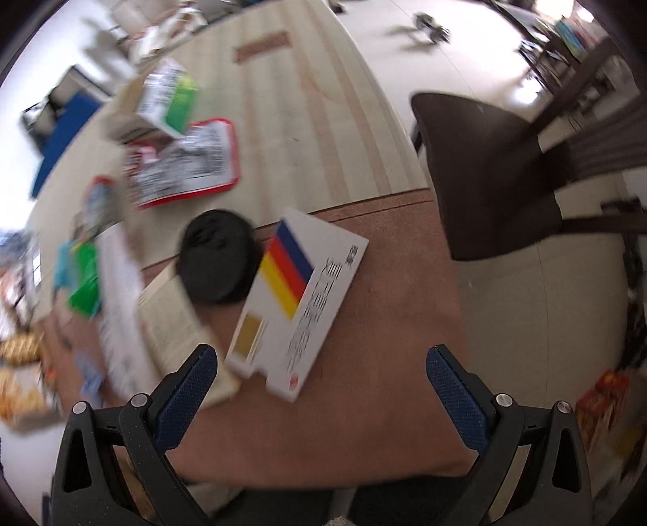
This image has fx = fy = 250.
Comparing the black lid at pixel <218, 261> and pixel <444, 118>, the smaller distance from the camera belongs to the black lid at pixel <218, 261>.
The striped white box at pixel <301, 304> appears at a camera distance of 19 cm.
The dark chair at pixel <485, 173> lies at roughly 45 cm from the camera.
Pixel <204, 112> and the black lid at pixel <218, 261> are 18 cm apart.
